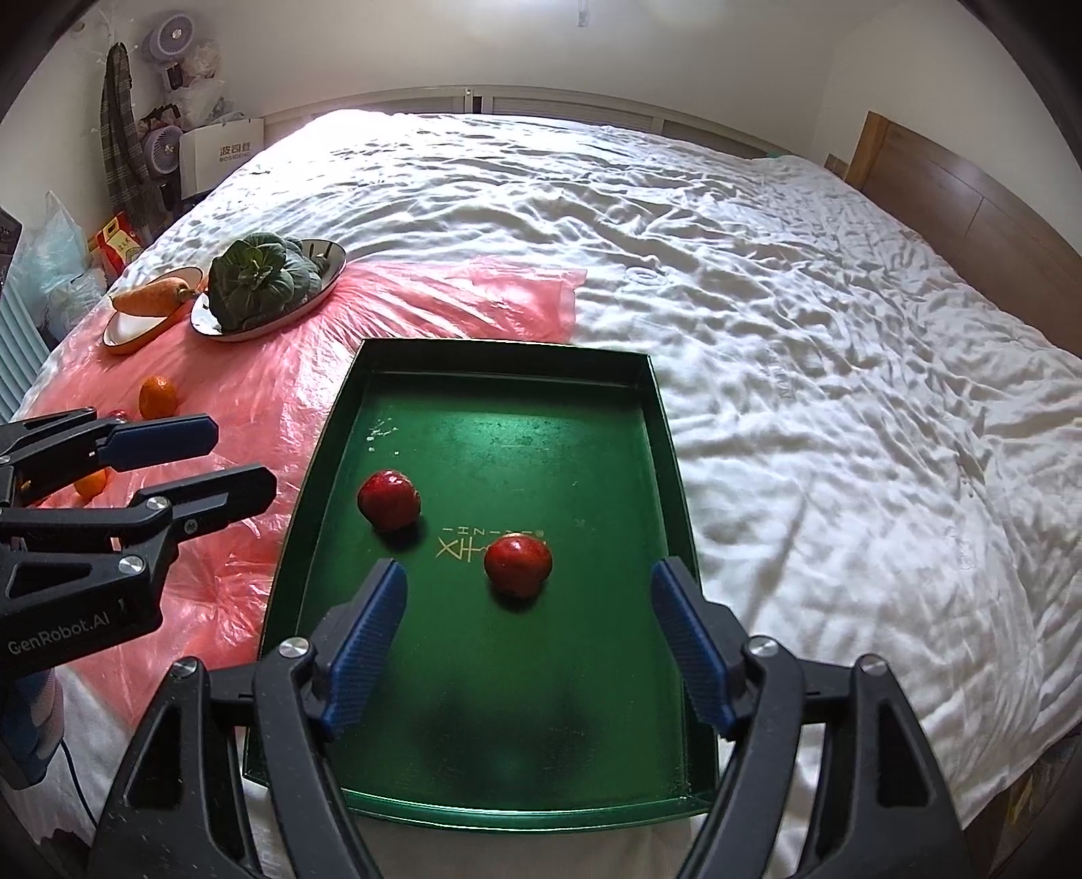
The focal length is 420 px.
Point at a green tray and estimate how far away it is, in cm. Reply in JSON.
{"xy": [546, 715], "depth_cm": 17.8}
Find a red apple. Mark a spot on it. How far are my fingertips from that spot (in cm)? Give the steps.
Where the fingertips would meet: pixel (532, 568), depth ≈ 12.9 cm
Red apple: pixel (389, 499), depth ≈ 21.6 cm
Forward = object depth − fingertip depth = 21.6 − 12.9 = 8.7 cm
Right of the fingertips ≈ -7.7 cm
Down from the fingertips ≈ -1.2 cm
Total distance = √(forward² + right² + down²) = √(8.7² + (-7.7)² + (-1.2)²) = 11.7 cm
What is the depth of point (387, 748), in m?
0.16
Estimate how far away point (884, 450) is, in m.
0.30
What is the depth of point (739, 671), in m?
0.07
